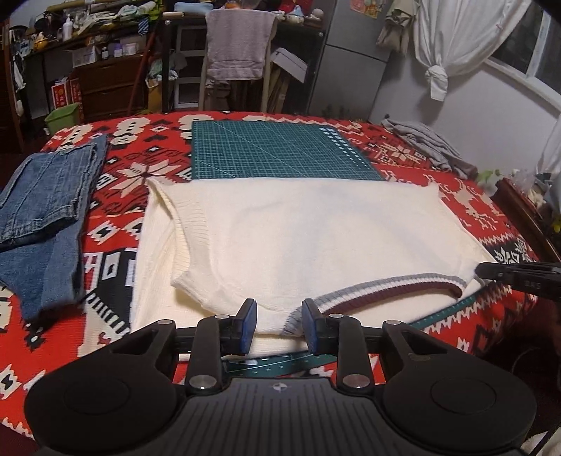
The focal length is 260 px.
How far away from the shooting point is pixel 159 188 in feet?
0.826

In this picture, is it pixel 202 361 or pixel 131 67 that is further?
pixel 131 67

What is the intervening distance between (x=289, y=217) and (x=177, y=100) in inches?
74.12

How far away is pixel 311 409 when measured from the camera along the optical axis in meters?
0.050

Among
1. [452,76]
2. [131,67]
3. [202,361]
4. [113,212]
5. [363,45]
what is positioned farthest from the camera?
[363,45]

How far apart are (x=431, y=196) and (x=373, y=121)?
175.5 centimetres

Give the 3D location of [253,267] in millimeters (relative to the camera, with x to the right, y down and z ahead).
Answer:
(-23, 19, 219)

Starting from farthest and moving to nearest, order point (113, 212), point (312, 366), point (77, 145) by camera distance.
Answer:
point (77, 145) → point (113, 212) → point (312, 366)

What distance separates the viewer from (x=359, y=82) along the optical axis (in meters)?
1.498

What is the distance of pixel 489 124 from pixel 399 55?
86.3cm

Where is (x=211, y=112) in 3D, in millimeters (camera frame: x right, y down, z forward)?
(-146, -277, 484)

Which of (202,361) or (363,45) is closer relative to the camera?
(202,361)

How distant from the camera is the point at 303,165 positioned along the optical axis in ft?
1.238

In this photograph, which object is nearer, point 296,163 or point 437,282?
point 437,282

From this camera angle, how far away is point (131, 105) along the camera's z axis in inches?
50.04

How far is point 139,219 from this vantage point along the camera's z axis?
0.810 ft

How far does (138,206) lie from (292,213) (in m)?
0.173

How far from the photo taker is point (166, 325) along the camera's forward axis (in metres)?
0.089

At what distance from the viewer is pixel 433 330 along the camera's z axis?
8.53 inches

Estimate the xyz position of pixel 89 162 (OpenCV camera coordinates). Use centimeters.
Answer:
(-25.6, -11.0, 26.7)

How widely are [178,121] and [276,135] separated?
0.191 metres

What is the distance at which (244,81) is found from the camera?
4.600ft

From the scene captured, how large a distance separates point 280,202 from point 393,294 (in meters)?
0.150
